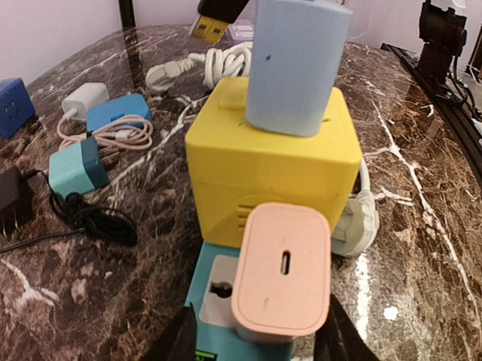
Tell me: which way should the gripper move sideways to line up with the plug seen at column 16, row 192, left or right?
left

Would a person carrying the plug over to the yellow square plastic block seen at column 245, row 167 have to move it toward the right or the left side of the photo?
right

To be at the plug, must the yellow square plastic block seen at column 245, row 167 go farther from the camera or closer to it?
farther

